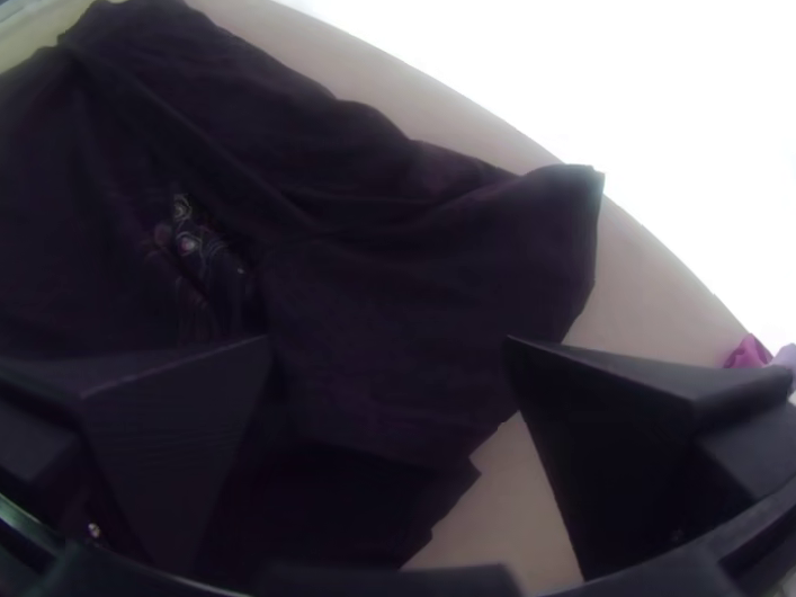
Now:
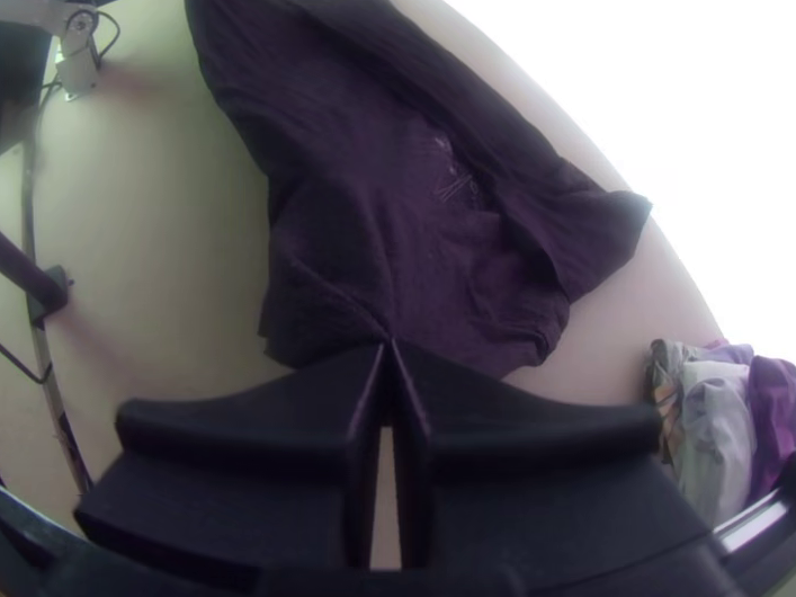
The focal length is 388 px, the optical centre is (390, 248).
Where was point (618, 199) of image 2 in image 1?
[538, 185]
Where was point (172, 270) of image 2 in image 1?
out of view
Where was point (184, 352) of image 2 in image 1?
out of view
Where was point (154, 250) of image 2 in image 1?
out of view
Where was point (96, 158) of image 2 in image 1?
out of view
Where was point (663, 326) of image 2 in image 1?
hidden
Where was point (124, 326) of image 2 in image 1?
out of view
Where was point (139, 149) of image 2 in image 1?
out of view
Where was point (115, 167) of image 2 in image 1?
out of view
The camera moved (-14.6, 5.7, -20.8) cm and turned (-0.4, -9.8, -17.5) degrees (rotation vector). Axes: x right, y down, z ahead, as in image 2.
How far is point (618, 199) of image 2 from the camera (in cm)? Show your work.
Match in image 1: (538, 185)
Lens distortion: too large to triangulate
Estimated depth ≈ 43.4 cm
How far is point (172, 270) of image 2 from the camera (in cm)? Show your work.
Match in image 1: out of view, so can't triangulate
Estimated depth ≈ 31.2 cm
